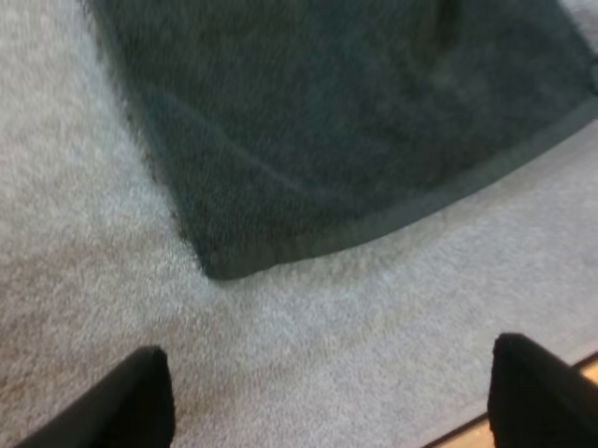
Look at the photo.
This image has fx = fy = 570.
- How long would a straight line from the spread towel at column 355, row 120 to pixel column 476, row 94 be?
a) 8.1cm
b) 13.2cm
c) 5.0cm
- a
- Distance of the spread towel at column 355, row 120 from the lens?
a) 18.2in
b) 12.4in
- b
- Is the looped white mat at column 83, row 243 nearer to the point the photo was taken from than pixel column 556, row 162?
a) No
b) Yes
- b
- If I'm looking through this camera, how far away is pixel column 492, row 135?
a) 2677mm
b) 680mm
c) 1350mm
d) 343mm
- d
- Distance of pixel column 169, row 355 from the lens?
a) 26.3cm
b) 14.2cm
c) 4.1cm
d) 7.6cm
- a
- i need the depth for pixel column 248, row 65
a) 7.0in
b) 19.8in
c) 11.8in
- c
